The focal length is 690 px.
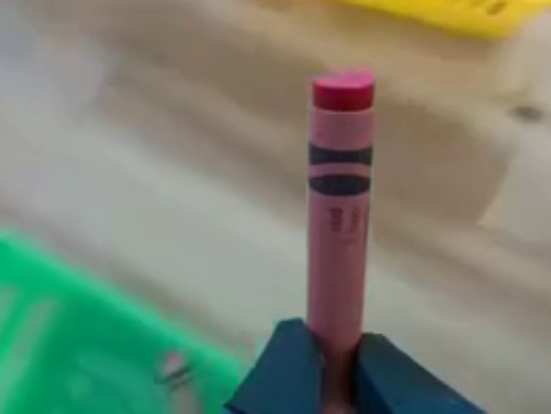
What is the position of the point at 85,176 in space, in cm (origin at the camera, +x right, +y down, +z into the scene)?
(-8.2, -1.3, 29.7)

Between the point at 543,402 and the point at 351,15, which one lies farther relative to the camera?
the point at 351,15

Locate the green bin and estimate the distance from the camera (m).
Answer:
(53, 387), 0.276 m

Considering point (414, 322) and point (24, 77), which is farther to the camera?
point (24, 77)

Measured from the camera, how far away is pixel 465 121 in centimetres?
27.3

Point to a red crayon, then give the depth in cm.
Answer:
[338,178], 9.0 cm

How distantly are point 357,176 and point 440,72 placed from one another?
0.203 meters

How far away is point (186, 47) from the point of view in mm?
301

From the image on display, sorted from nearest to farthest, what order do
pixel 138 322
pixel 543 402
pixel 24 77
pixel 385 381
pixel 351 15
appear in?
pixel 385 381 → pixel 543 402 → pixel 138 322 → pixel 351 15 → pixel 24 77

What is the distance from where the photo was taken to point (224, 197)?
0.284 metres

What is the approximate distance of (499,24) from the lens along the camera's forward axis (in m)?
0.262

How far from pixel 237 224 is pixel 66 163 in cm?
8.2

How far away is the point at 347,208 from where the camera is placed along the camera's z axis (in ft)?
0.300

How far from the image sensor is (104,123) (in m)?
0.301

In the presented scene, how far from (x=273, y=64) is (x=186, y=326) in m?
0.115

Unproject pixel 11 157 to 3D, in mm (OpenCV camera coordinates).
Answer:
(-116, -22, 305)

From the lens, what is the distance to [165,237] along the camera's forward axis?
0.935 ft

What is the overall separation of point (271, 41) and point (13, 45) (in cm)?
12.0

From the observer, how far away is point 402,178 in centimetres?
27.3
